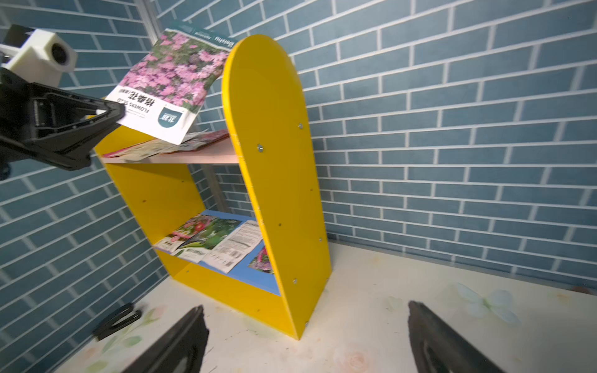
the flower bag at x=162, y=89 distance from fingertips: 31.1 cm.
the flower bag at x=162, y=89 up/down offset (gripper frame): 7.9 cm up.
